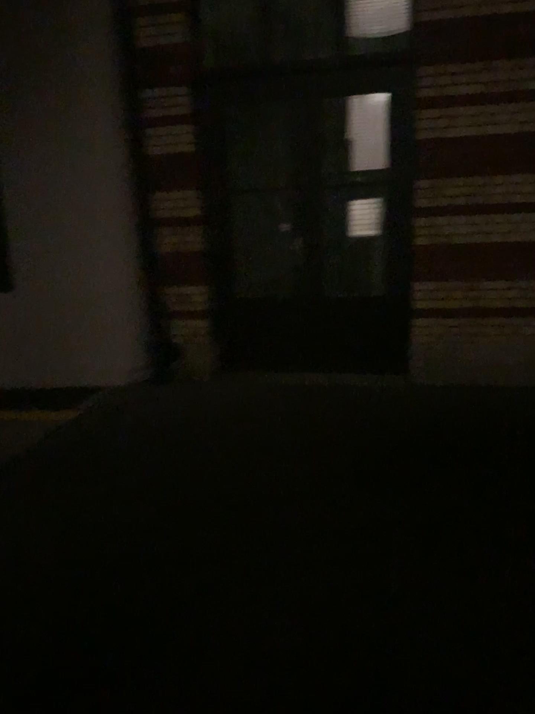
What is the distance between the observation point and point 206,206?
497 centimetres

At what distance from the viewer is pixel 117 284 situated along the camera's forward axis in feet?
16.4

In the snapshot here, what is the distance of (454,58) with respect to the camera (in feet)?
14.0

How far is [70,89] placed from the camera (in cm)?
465

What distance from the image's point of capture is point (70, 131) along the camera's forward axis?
4.72 metres

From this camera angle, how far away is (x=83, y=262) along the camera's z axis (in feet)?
16.2

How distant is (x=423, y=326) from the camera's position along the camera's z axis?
4.72 m

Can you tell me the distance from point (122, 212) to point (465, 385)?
10.1ft

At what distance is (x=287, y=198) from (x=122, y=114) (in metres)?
1.46

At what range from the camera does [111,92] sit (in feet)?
15.3

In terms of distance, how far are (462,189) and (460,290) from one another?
748 millimetres

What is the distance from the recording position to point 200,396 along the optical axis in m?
4.70

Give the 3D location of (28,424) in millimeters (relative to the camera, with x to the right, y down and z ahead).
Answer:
(-1727, 541, 4316)

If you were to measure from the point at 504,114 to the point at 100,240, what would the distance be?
10.6 ft

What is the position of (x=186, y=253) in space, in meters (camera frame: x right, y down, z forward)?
(-0.67, -0.80, 4.99)

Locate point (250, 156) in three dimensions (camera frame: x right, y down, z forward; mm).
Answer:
(-129, -1601, 4949)
